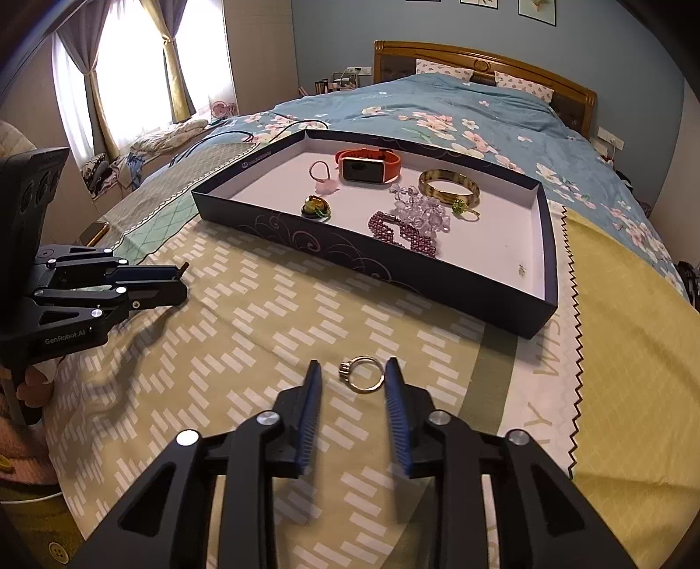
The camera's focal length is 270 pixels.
Taking depth into account, point <256, 424> and point <331, 428> are 4.9 cm apart.
In this image, the depth of point <256, 424> is roughly 7.3 cm.
Between point <393, 135> and point <271, 435>, the one more in the foreground is point <271, 435>.
Looking through the camera, point <210, 167> is about 32.7 cm away.
